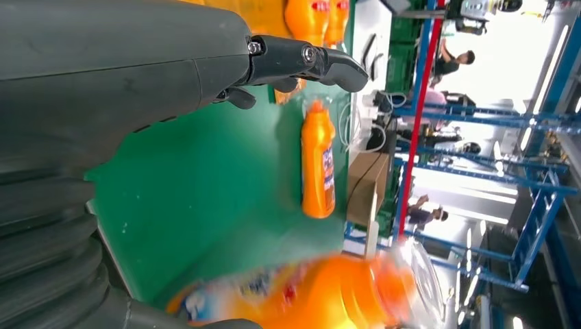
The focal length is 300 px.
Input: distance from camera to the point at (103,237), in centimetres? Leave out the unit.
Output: 29.2
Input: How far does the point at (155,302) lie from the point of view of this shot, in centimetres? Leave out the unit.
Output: 36.6
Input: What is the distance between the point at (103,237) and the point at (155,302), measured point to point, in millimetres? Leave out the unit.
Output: 125
